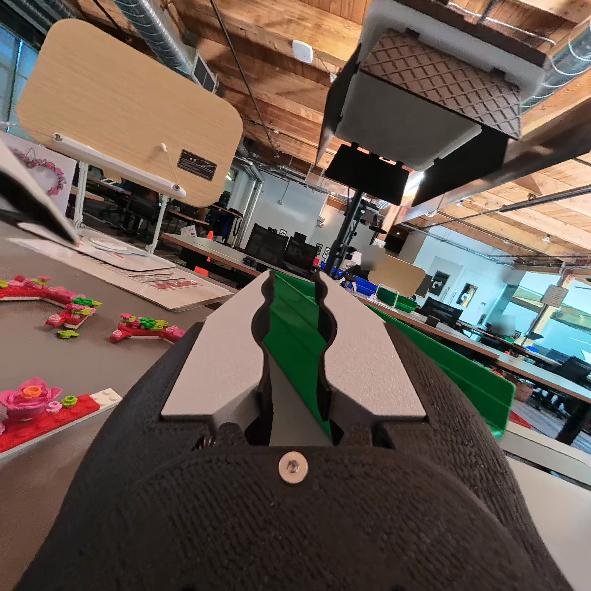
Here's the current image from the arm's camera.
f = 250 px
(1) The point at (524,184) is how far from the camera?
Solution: 398.7 centimeters
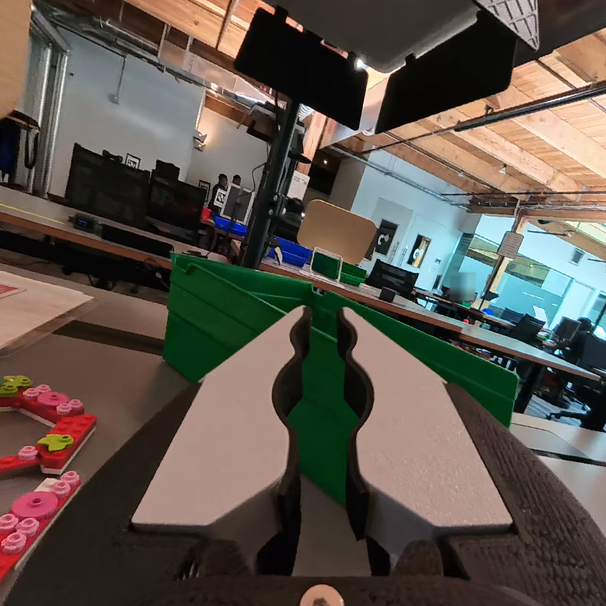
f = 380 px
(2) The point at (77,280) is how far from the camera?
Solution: 257.9 centimeters
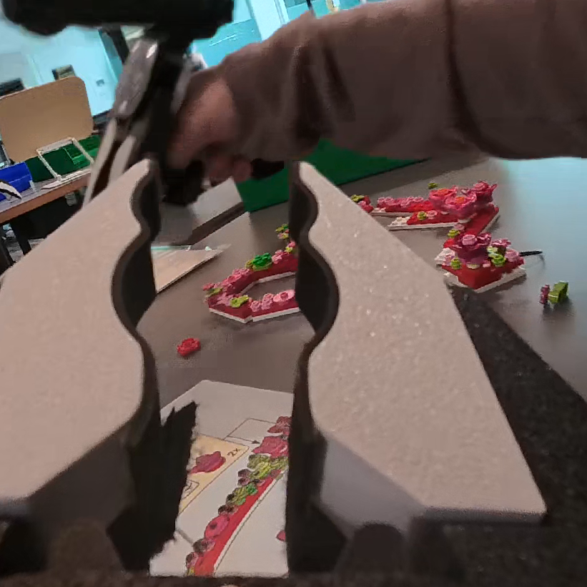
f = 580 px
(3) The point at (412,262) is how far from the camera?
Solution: 10.3 centimeters
